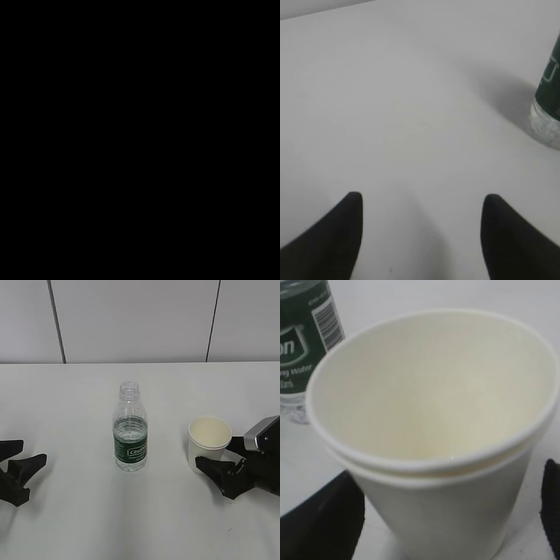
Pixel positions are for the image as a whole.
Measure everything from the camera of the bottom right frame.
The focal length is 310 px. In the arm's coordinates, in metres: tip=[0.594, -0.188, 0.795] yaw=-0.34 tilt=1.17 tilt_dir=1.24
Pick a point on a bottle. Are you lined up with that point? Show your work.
Bottle: pixel (293, 343)
Spot straight below the gripper: (452, 526)
Error right in the image: about -0.084 m
Error up in the image: about 0.081 m
Image right, in the arm's axes = (cos(yaw), sin(yaw)) = (cos(-0.34), sin(-0.34)) = (0.943, -0.333)
Image up, in the arm's axes = (-sin(yaw), cos(yaw)) = (0.333, 0.943)
Move = error right * image right + error up * image up = -0.084 * (0.943, -0.333) + 0.081 * (0.333, 0.943) = (-0.052, 0.104) m
New position = tip + move = (0.594, -0.188) + (-0.052, 0.104) = (0.542, -0.084) m
Distance to move = sqrt((-0.052)^2 + 0.104^2) = 0.116 m
Lined up (within 0.02 m)? 0.116 >= 0.02, so no
